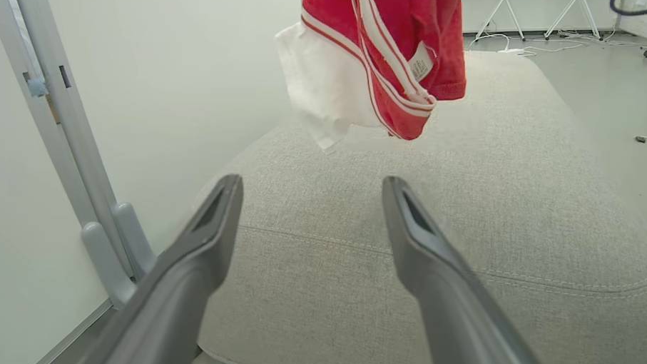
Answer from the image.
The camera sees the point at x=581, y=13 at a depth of 103.7 inches.
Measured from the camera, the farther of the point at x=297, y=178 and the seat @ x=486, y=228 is the point at x=297, y=178.
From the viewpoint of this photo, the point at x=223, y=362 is 18.0 inches away.
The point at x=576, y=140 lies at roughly 18.0 inches from the camera.
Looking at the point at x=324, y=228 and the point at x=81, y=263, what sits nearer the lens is the point at x=324, y=228.
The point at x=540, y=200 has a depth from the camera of 13.6 inches.
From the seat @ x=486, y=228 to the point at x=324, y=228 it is 5.9 inches.
